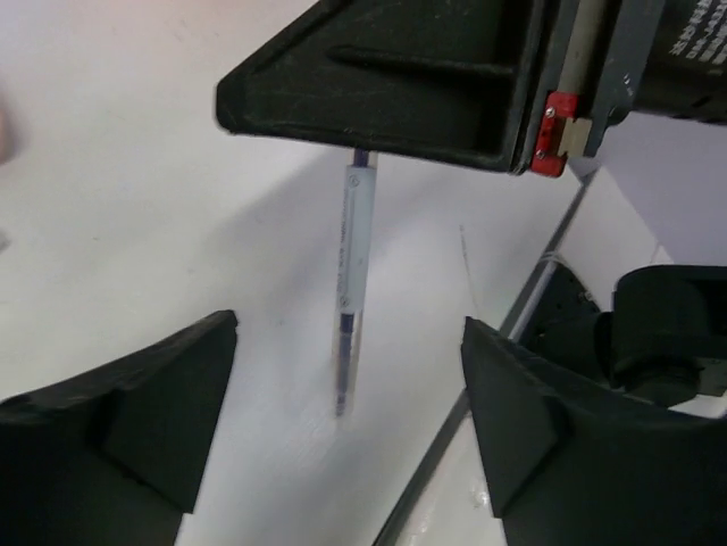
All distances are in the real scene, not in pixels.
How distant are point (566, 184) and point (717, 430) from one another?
52.1 cm

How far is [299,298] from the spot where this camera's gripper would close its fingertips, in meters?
0.147

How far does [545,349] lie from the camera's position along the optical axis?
1.217 feet

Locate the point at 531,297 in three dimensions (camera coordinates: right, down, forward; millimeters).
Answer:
(154, 19, 410)

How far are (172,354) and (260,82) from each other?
0.075 metres

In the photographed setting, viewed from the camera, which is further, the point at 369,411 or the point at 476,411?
the point at 369,411

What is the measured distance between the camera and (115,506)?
0.082m

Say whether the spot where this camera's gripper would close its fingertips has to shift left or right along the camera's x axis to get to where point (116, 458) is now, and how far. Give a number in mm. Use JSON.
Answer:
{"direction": "left", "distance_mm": 40}

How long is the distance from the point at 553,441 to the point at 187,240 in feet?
0.777

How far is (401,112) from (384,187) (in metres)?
0.236

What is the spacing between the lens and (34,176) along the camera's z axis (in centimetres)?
23.1

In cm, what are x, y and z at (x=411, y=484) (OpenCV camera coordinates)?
(3.2, 13.8, 29.7)

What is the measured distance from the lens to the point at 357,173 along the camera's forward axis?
0.463 feet

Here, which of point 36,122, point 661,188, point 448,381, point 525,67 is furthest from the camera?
point 661,188

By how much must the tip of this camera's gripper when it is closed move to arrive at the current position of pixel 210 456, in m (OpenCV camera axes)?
(-0.076, 0.079, 0.088)

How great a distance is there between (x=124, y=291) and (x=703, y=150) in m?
0.582

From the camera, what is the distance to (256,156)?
0.305 m

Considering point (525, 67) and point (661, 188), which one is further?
point (661, 188)

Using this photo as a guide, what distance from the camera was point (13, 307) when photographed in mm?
211

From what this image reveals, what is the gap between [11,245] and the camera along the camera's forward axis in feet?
0.714

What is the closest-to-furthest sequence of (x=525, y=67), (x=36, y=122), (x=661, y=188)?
1. (x=525, y=67)
2. (x=36, y=122)
3. (x=661, y=188)

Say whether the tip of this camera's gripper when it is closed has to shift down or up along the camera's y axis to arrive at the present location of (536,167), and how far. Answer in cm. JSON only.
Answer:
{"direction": "up", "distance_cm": 4.5}

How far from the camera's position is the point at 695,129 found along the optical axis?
47.9 cm

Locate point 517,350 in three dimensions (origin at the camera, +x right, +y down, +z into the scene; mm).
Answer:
(38, 18, 110)

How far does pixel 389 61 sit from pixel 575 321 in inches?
12.45

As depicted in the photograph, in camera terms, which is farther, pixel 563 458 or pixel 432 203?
pixel 432 203

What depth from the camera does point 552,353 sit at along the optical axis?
364mm
